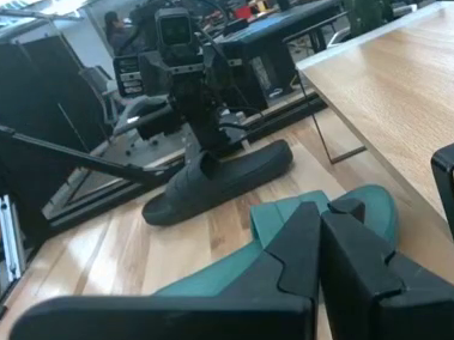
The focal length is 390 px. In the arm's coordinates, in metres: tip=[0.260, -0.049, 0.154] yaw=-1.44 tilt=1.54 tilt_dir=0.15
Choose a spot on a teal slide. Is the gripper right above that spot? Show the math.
Teal slide: pixel (209, 280)
Going straight down, the gripper lands at: (351, 303)
Error right in the image ~ -0.143 m
Error up in the image ~ 0.200 m
Image right, in the arm's axes = (cos(yaw), sin(yaw)) = (cos(-1.44), sin(-1.44)) = (0.130, -0.991)
Image up, in the arm's axes = (-sin(yaw), cos(yaw)) = (0.991, 0.130)
Move = error right * image right + error up * image up = -0.143 * (0.130, -0.991) + 0.200 * (0.991, 0.130) = (0.180, 0.168) m
Target = tip + move = (0.260, -0.049) + (0.180, 0.168) = (0.440, 0.119) m
Length of the move = sqrt(0.180**2 + 0.168**2) = 0.246 m
Lined up (within 0.02 m)? 0.246 >= 0.02, so no
